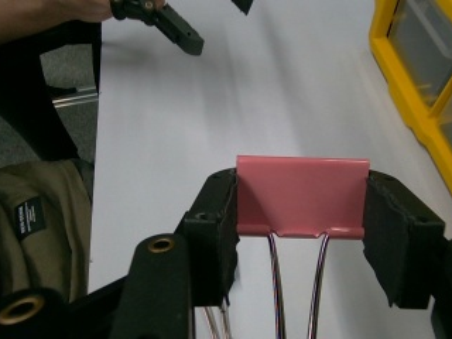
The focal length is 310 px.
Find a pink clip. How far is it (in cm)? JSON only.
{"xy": [301, 194], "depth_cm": 9.6}
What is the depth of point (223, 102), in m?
0.35
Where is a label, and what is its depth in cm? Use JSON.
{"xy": [28, 225], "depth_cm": 32.9}
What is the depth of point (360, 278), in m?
0.25
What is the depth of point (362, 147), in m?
0.31
